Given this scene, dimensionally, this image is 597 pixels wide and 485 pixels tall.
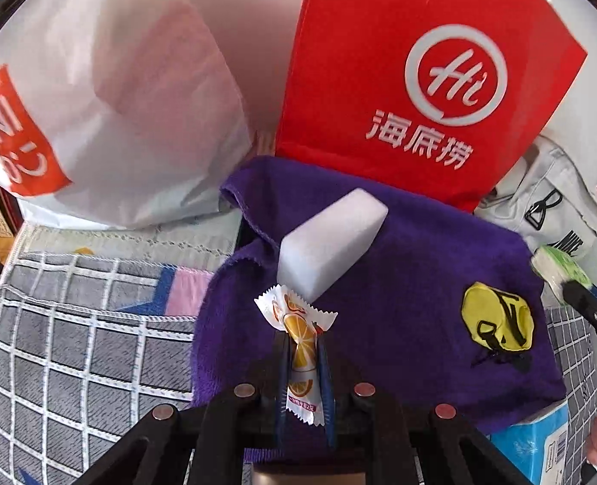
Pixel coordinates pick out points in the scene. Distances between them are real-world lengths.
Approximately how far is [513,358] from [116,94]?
1.119 feet

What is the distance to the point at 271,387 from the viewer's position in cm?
7.3

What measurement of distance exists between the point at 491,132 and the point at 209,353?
260mm

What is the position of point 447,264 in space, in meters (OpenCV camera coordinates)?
(0.147, 0.018, 0.231)

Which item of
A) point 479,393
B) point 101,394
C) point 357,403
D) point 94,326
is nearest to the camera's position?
point 357,403

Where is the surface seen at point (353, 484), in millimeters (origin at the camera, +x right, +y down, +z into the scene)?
(24, 103, 76)

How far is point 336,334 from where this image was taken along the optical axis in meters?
0.173

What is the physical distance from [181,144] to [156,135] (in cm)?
2.2

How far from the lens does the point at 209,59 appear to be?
0.415 ft

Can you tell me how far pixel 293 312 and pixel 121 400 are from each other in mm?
130

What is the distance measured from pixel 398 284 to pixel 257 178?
5.54 inches

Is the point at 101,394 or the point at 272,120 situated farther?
the point at 272,120

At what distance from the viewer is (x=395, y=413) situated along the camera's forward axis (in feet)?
0.188

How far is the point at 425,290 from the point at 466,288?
0.188ft

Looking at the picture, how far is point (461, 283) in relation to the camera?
0.223 metres

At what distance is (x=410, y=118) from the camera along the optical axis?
172 millimetres

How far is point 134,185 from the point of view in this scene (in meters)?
0.140

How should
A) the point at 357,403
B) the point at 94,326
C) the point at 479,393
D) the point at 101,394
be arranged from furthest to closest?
1. the point at 479,393
2. the point at 94,326
3. the point at 101,394
4. the point at 357,403

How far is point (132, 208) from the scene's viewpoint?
156mm

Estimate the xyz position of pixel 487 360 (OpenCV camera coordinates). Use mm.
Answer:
(173, 101, 176)

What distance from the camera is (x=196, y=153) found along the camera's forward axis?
0.159m

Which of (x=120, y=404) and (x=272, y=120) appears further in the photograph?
(x=272, y=120)

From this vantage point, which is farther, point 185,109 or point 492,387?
point 492,387
